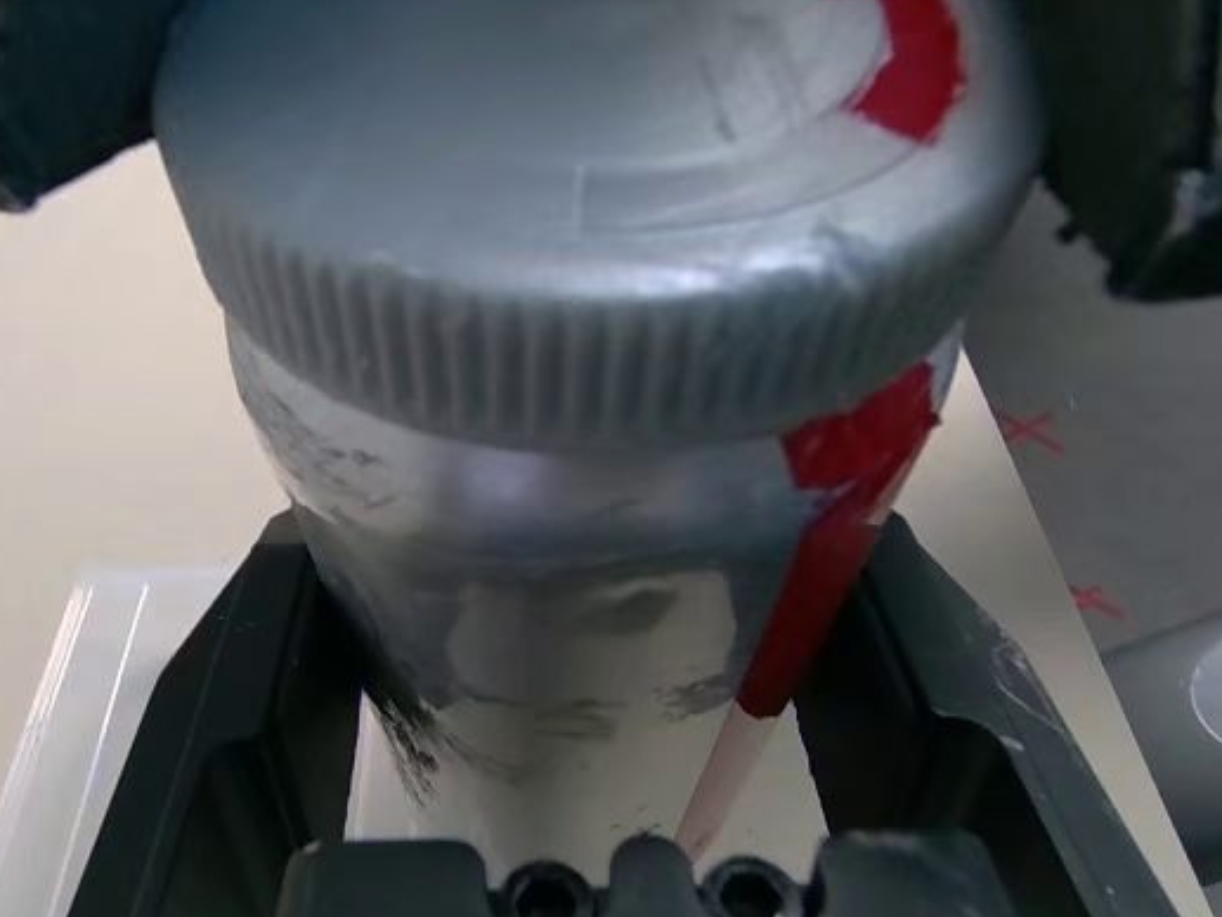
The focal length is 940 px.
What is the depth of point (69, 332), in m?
0.330
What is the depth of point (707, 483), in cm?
6.2
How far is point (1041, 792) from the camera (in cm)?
6.9
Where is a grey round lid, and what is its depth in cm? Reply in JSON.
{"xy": [535, 171], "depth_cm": 5.4}
